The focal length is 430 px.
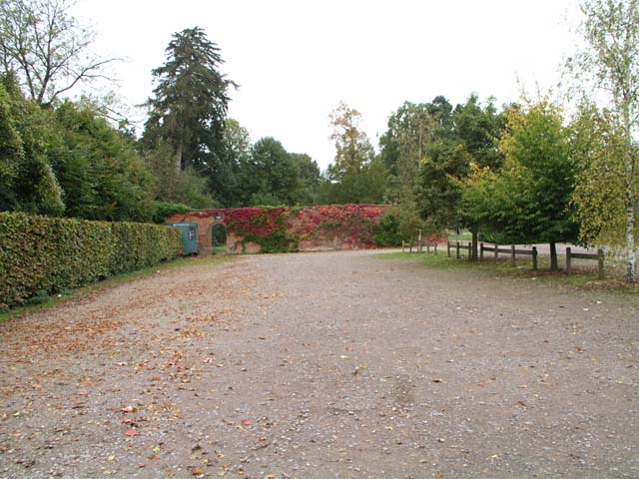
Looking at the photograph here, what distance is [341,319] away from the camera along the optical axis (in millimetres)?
7387

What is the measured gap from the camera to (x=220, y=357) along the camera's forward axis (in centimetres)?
541

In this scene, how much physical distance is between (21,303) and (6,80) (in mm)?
8455

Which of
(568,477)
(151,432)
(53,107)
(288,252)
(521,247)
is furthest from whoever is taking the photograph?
(288,252)

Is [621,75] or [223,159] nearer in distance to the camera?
[621,75]

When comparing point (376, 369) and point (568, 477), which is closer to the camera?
point (568, 477)

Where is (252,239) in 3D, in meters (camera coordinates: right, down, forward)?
(-5.20, -0.04, 33.44)

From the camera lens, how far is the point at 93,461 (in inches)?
118

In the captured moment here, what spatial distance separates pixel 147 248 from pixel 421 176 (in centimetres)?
1268

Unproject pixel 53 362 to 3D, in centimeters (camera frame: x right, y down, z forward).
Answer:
(-331, 154, 540)

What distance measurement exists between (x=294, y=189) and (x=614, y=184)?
42.2 m

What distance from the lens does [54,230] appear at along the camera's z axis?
11109 mm

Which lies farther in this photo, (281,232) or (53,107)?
(281,232)

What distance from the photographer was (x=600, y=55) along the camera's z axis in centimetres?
988

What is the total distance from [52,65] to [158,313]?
1795 centimetres

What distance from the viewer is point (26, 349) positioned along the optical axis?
19.9ft

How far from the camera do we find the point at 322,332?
6.52 meters

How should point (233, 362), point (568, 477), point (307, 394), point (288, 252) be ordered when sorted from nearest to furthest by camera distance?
point (568, 477) < point (307, 394) < point (233, 362) < point (288, 252)

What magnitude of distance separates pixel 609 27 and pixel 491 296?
671cm

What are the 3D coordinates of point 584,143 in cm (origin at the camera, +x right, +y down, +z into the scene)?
(636, -231, 1041)

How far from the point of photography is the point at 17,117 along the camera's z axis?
38.1ft

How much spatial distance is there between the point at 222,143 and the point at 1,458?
42366 mm

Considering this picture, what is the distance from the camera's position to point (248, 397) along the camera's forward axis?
4.12 m
